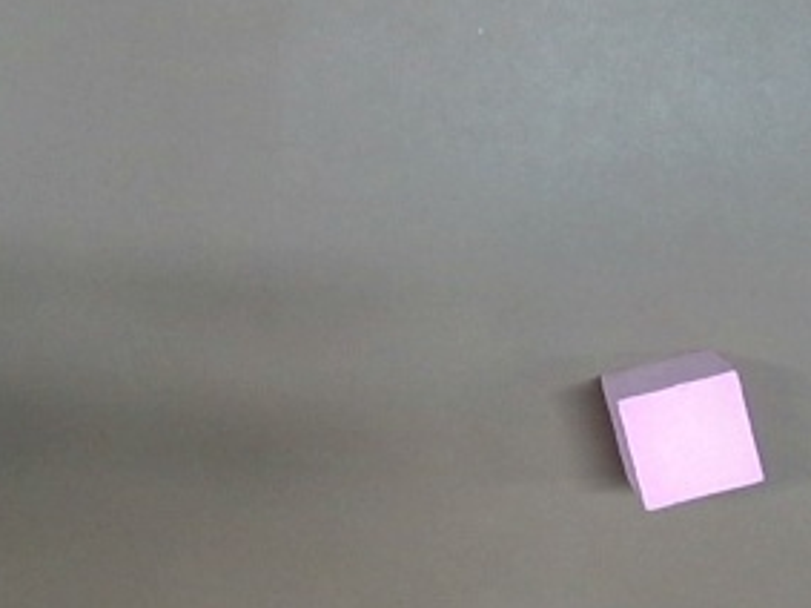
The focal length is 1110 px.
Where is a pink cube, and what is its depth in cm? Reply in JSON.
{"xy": [677, 411], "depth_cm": 55.3}
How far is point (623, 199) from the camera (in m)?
0.60
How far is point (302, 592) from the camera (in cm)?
62.0
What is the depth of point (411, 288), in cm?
60.4
